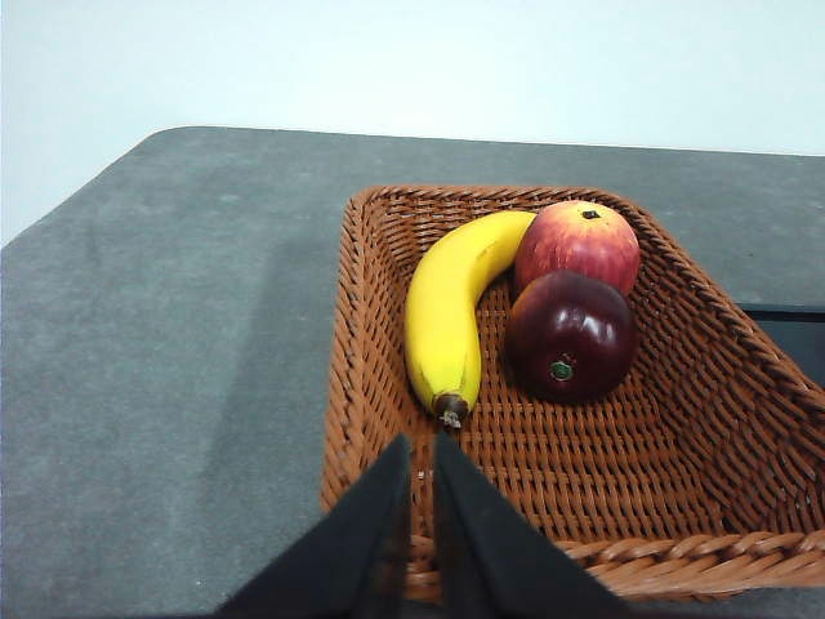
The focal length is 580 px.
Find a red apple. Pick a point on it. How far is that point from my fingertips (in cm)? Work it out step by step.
Where the fingertips would meet: at (426, 450), depth ≈ 12.3 cm
Red apple: at (583, 237), depth ≈ 31.9 cm
Forward = object depth − fingertip depth = 31.9 − 12.3 = 19.6 cm
Right of the fingertips ≈ 8.7 cm
Down from the fingertips ≈ -6.9 cm
Total distance = √(forward² + right² + down²) = √(19.6² + 8.7² + (-6.9)²) = 22.5 cm
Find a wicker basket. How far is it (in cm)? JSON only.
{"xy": [677, 484], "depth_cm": 25.9}
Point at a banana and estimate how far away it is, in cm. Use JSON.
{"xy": [442, 351], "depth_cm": 26.9}
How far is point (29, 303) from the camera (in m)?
0.369
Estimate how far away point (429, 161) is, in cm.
64.2
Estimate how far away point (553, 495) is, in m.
0.249
